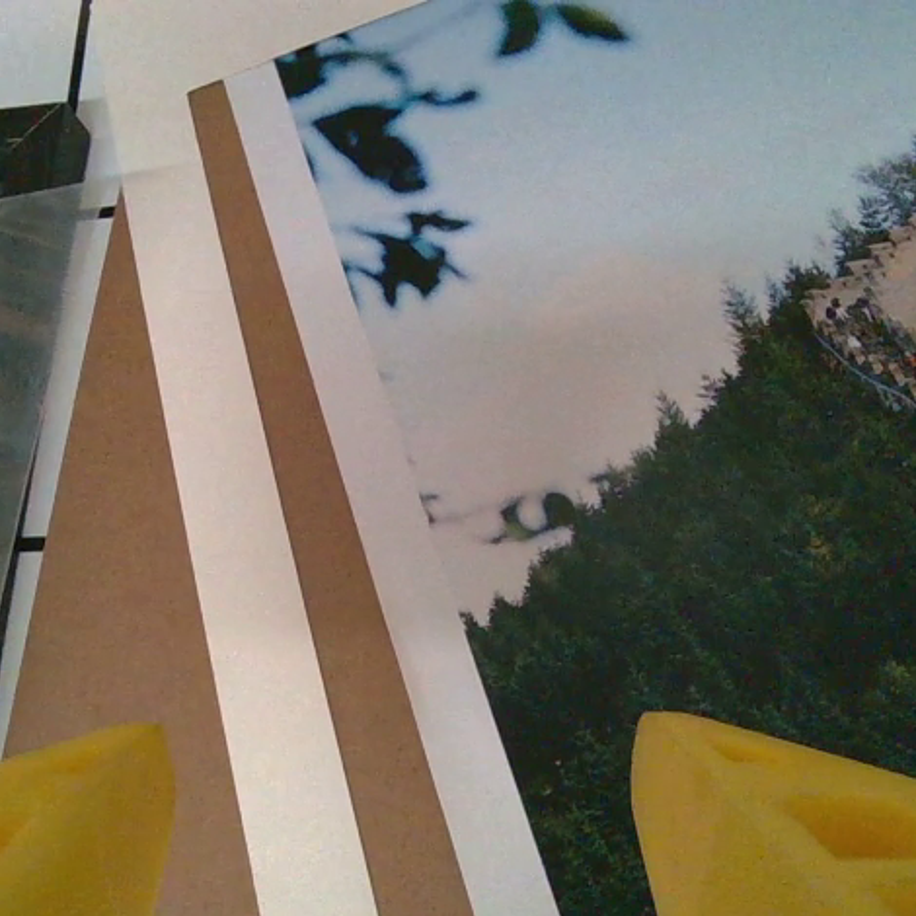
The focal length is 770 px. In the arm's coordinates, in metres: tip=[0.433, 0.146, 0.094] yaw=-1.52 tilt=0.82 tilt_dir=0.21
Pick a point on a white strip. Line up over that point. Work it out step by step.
White strip: pixel (492, 837)
Spot straight below the gripper: (459, 756)
Error right in the picture ≈ 0.006 m
Error up in the picture ≈ -0.016 m
Picture right, in the arm's axes = (cos(yaw), sin(yaw)) = (cos(-1.52), sin(-1.52)) = (0.051, -0.999)
Picture up, in the arm's axes = (-sin(yaw), cos(yaw)) = (0.999, 0.051)
Move = error right × picture right + error up × picture up = 0.006 × (0.051, -0.999) + (-0.016) × (0.999, 0.051) = (-0.016, -0.007) m
Goal = tip + move = (0.433, 0.146) + (-0.016, -0.007) = (0.417, 0.139) m
Length of the move = √((-0.016)² + (-0.007)²) = 0.017 m
Already lined up (within 0.02 m)? 0.017 < 0.02, so yes
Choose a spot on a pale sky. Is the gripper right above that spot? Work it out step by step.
Pale sky: pixel (661, 166)
Spot straight below the gripper: (459, 756)
Error right in the picture ≈ 0.059 m
Error up in the picture ≈ 0.142 m
Picture right, in the arm's axes = (cos(yaw), sin(yaw)) = (cos(-1.52), sin(-1.52)) = (0.051, -0.999)
Picture up, in the arm's axes = (-sin(yaw), cos(yaw)) = (0.999, 0.051)
Move = error right × picture right + error up × picture up = 0.059 × (0.051, -0.999) + 0.142 × (0.999, 0.051) = (0.145, -0.052) m
Goal = tip + move = (0.433, 0.146) + (0.145, -0.052) = (0.578, 0.094) m
Length of the move = √(0.145² + (-0.052)²) = 0.154 m
Lined up (within 0.02 m)? 0.154 ≥ 0.02, so no
